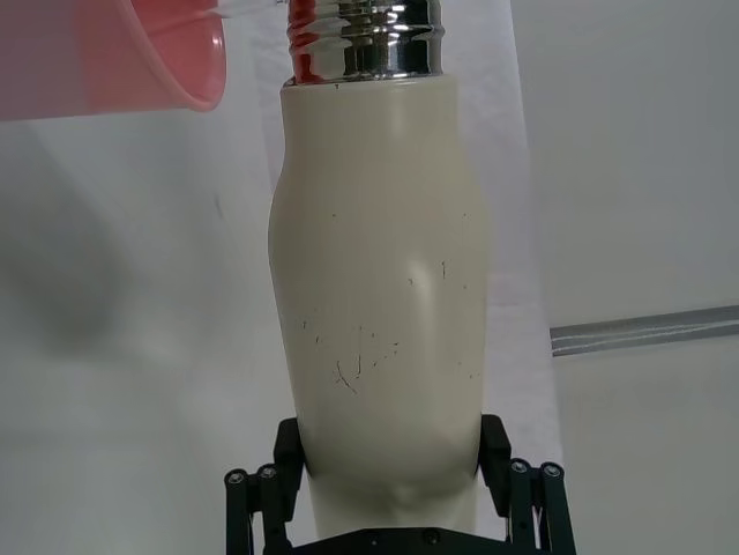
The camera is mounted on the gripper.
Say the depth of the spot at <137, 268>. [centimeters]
I'd estimate 23.3 cm.
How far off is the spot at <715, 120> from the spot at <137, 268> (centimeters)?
~81.7 cm
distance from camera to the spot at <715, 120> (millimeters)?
Its depth is about 683 mm.
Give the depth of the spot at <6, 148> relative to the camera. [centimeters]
Estimated at 16.3 cm.
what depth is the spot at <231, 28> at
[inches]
The spot at <231, 28> sits about 17.6 in away.
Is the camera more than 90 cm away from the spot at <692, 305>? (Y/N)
N
